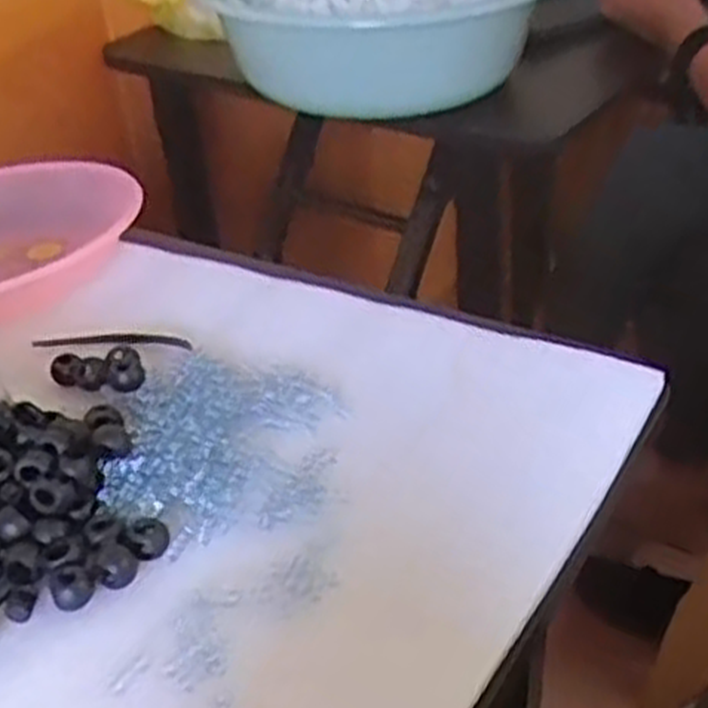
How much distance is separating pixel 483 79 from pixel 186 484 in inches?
17.27

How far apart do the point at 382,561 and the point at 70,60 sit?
28.71 inches

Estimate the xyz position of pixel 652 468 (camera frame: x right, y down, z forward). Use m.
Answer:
(0.464, 0.178, 1.583)

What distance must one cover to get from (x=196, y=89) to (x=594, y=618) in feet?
2.676

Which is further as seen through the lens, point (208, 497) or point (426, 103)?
point (426, 103)

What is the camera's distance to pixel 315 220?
4.154ft

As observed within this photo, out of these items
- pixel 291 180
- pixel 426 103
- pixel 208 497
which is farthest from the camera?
pixel 291 180

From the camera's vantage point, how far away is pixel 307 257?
1.322 m

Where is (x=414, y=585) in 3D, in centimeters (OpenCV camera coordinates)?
(2.4, 9.3, 41.0)

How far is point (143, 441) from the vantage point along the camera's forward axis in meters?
0.470

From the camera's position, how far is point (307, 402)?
494 mm

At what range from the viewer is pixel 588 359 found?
0.491 metres

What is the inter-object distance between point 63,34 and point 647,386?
2.312 ft

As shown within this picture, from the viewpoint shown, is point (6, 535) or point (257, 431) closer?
point (6, 535)

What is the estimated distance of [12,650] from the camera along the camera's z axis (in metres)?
0.387

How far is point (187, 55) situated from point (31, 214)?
433 mm

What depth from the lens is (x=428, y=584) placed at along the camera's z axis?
0.412 meters

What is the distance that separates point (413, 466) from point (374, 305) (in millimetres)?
115

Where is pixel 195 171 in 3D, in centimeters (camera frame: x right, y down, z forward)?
(-15.5, -17.8, 101.2)

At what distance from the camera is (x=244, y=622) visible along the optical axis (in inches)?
15.32

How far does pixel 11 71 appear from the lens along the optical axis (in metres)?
0.965

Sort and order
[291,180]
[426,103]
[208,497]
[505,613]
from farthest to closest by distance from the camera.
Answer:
[291,180] → [426,103] → [208,497] → [505,613]

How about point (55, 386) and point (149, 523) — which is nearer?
point (149, 523)
